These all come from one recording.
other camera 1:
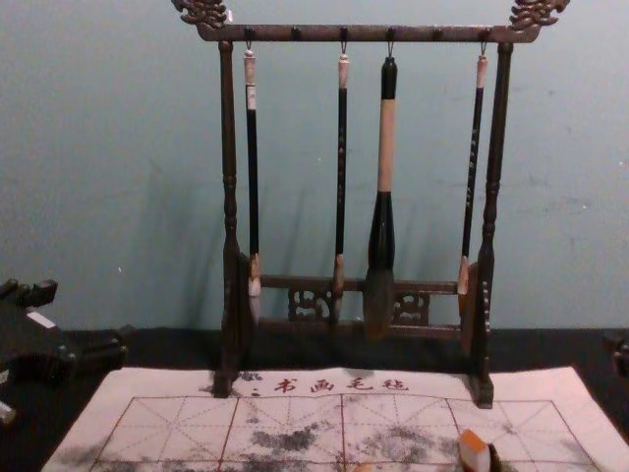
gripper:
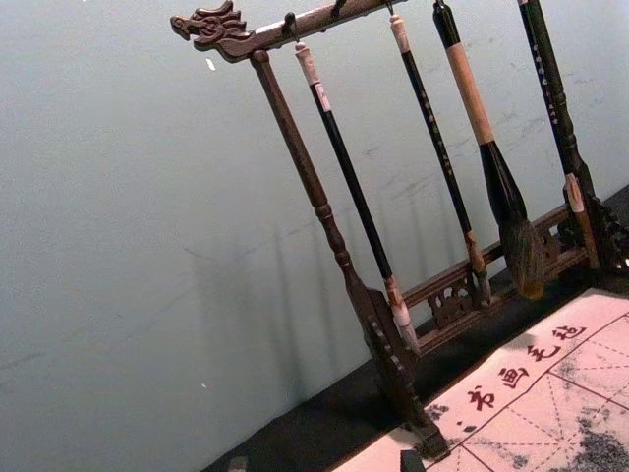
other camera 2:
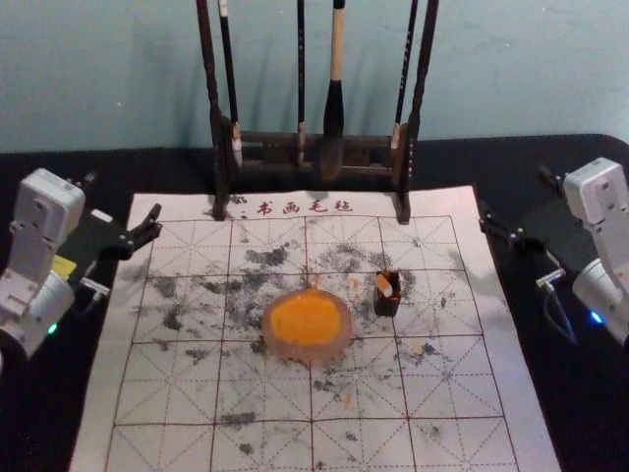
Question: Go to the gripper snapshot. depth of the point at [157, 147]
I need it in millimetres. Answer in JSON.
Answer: {"result_mm": 314}

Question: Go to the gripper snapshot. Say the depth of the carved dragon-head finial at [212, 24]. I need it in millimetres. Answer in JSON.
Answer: {"result_mm": 194}

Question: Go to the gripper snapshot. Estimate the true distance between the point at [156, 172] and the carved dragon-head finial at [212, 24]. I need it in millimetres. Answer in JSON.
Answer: {"result_mm": 156}

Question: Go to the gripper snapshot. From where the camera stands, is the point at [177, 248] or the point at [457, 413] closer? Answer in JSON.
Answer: {"result": "point at [457, 413]"}

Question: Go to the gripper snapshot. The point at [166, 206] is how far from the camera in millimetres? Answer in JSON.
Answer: {"result_mm": 321}

